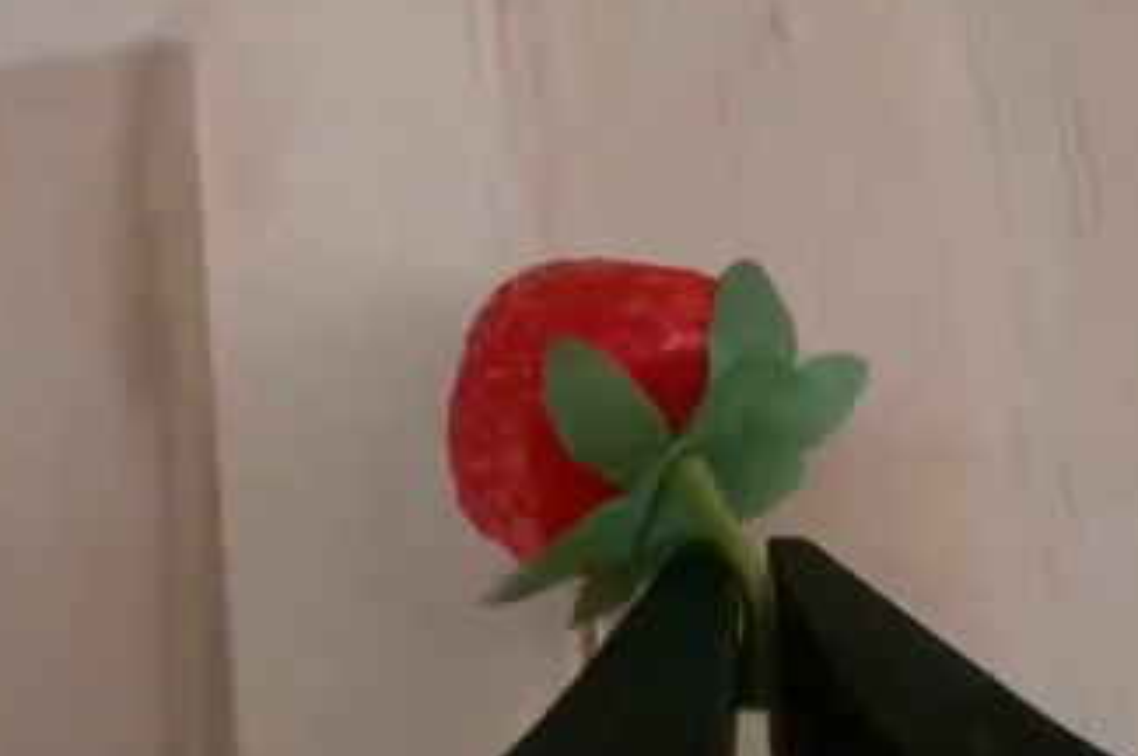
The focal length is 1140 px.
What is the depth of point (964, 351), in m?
0.126
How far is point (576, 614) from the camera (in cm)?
12.3
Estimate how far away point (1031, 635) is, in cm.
12.2
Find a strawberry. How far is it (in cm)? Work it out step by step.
Pixel: (642, 404)
Edges: (449, 439), (821, 439)
Apparent span = 821 − 449 = 372 px
Actual span ≈ 3.9 cm
Distance from the camera = focal length × actual span / apparent span = 1140 × 3.9 / 372 = 12.0 cm
